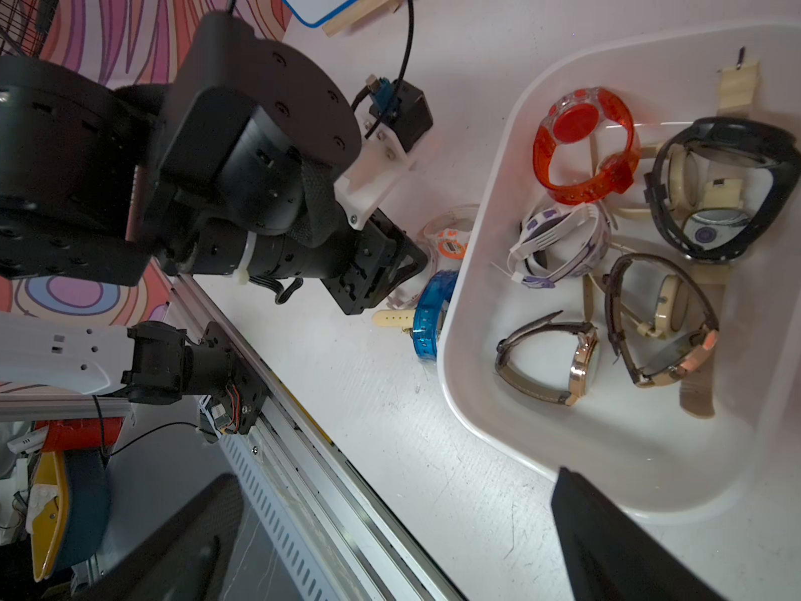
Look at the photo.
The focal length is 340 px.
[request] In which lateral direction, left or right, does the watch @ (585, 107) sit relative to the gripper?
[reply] Right.
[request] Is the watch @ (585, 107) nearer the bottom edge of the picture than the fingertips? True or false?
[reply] False.
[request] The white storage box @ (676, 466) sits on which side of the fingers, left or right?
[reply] Right.
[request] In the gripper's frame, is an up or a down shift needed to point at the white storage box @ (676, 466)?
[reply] Down.
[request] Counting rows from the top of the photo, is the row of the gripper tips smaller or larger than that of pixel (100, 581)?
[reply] Smaller.
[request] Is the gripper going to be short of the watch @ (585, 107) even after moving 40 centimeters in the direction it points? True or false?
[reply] False.
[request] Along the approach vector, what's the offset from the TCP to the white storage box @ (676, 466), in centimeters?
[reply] 7.2 centimeters.
